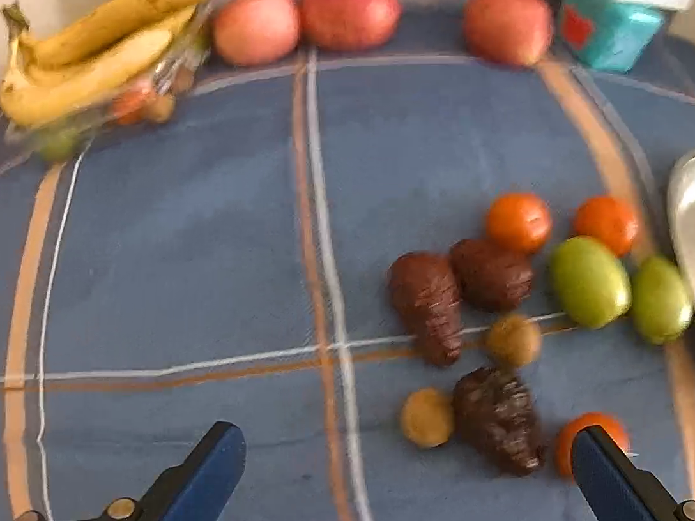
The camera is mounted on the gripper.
1. Tell me: the teal box or the small brown round fruit seen at (428, 415), which is nearer the camera?
the small brown round fruit
2. What does the small brown round fruit seen at (428, 415) measure across? Answer in centimeters.
2.4 cm
